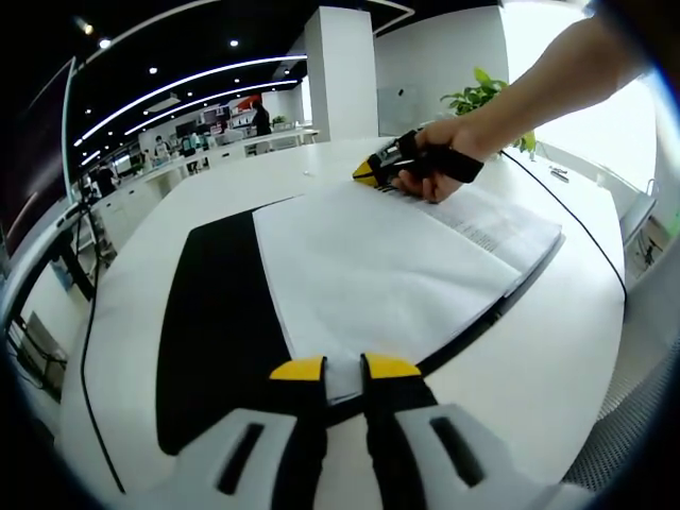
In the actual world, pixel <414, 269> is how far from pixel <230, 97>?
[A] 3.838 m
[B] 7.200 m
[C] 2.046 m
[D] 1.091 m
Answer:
[B] 7.200 m
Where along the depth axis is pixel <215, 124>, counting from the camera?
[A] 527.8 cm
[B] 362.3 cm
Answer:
[B] 362.3 cm
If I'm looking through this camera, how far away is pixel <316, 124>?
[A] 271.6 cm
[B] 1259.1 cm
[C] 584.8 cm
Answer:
[A] 271.6 cm
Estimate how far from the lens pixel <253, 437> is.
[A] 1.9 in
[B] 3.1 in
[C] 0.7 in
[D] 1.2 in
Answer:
[A] 1.9 in
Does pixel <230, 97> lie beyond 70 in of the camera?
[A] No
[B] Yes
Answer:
[B] Yes
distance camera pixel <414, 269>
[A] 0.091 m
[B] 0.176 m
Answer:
[B] 0.176 m
